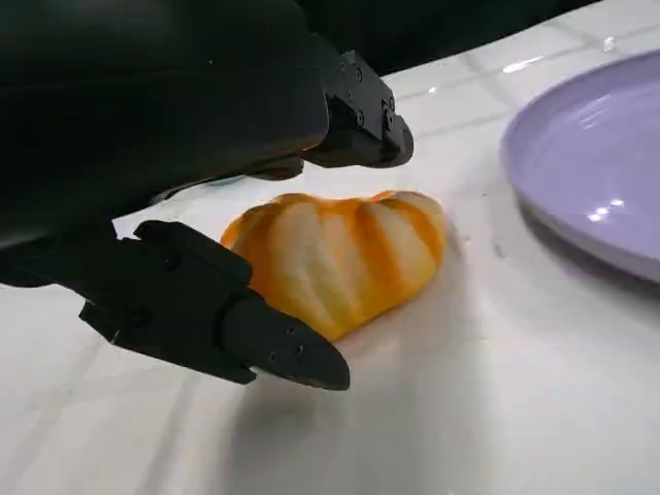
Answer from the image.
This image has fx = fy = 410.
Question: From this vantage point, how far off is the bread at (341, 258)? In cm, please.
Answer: approximately 15.0 cm

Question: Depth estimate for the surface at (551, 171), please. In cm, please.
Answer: approximately 20.4 cm

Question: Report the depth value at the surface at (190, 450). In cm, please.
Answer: approximately 14.3 cm

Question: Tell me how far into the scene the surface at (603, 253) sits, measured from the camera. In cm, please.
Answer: approximately 13.5 cm

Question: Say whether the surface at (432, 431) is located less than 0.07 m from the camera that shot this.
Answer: no

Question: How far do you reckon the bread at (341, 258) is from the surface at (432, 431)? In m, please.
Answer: approximately 0.065 m

